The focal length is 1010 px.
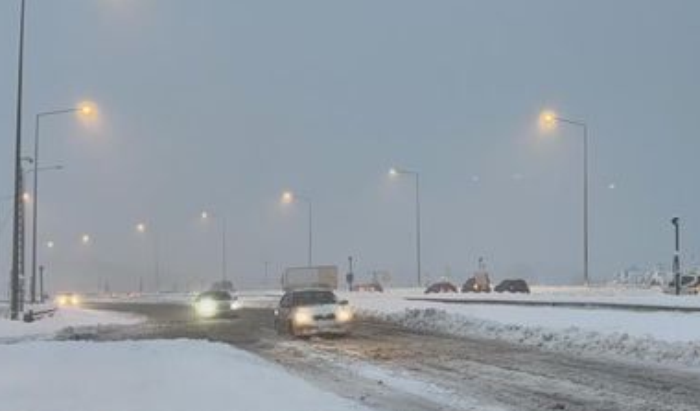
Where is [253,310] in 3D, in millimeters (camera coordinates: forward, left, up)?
(57627, 5450, -5949)

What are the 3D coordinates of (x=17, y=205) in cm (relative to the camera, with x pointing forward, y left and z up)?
(3632, 1156, -3)

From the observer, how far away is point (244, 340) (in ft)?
99.4

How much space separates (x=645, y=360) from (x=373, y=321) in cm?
1986

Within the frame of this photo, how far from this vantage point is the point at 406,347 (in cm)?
2537

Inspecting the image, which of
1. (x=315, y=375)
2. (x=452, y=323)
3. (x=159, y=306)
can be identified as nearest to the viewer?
(x=315, y=375)

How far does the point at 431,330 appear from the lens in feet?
107

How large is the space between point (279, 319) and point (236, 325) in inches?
278

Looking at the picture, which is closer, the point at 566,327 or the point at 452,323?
the point at 566,327

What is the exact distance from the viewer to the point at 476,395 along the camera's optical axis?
15.2 meters

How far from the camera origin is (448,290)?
7396 centimetres

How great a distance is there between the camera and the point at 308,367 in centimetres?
2042

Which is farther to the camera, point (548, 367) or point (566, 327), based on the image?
point (566, 327)

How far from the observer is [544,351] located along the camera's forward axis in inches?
921

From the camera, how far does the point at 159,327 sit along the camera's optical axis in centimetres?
3960

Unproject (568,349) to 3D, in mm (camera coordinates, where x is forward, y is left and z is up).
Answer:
(23729, -5190, -3417)

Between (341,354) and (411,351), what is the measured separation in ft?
5.69

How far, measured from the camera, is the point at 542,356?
2183 centimetres

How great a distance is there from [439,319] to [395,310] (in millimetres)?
6885

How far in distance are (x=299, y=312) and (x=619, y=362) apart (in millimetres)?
12677

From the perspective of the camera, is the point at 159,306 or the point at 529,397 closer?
the point at 529,397

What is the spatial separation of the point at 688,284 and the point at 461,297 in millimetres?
27264

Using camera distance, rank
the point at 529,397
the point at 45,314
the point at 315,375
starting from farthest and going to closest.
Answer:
1. the point at 45,314
2. the point at 315,375
3. the point at 529,397
